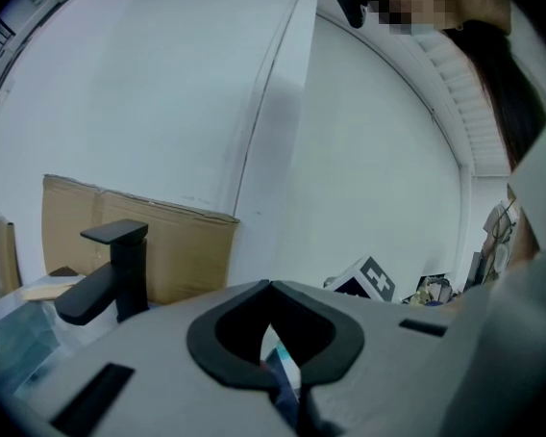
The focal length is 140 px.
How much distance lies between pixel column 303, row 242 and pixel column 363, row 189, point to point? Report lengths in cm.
I get 44.2 cm.
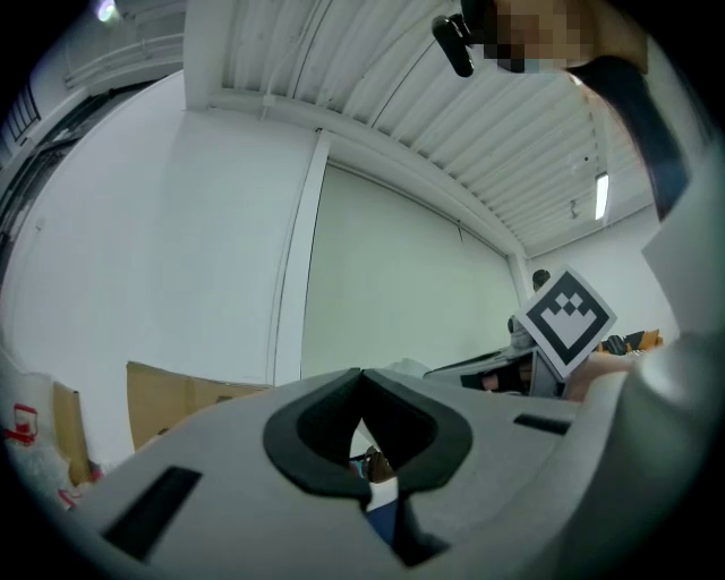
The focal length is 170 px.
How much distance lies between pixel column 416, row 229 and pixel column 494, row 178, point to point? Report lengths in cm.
I get 162.0 cm.
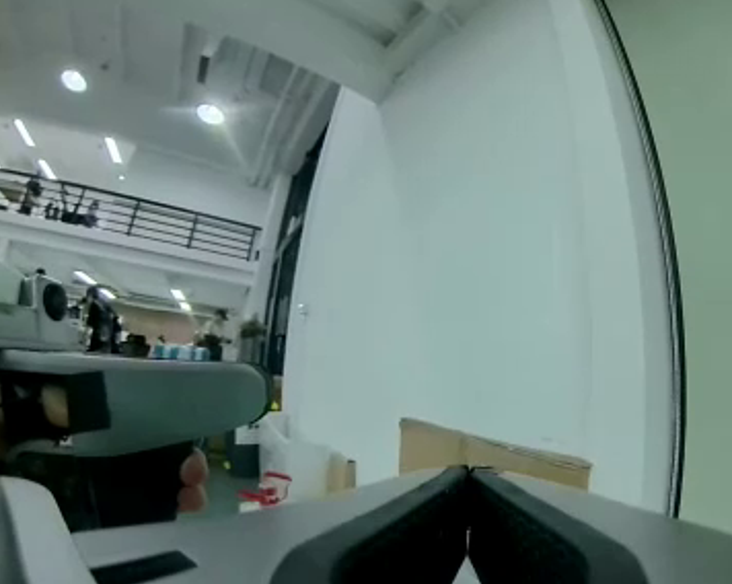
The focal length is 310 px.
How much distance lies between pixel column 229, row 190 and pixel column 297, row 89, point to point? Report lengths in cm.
I get 282.6 cm.
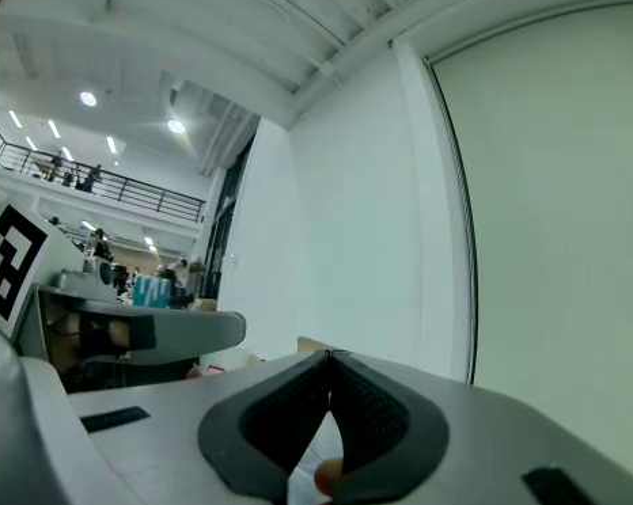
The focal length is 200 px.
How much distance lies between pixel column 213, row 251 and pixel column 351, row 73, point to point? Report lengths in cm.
I get 436.1 cm.
